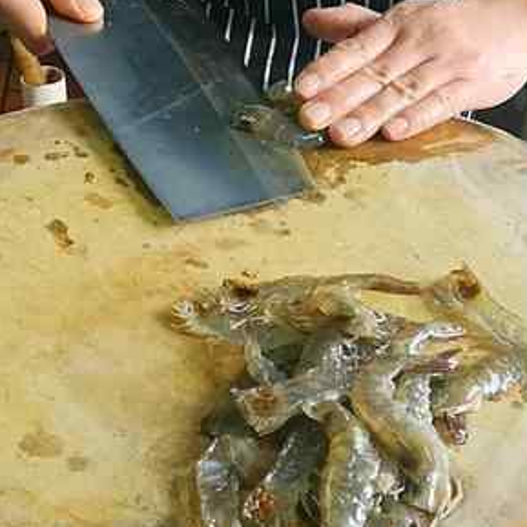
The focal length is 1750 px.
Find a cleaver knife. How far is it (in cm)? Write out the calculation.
Location: (177, 104)
Opposite edges: (104, 13), (261, 203)
Size in pixels = √((261 − 104)² + (203 − 13)²) = 246 px
Physical size ≈ 18.0 cm
Distance = focal length × physical size / size in pixels = 1750 × 18.0 / 246 = 128.0 cm
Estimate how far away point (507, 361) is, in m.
1.089
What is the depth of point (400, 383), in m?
1.058
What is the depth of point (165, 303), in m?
1.141
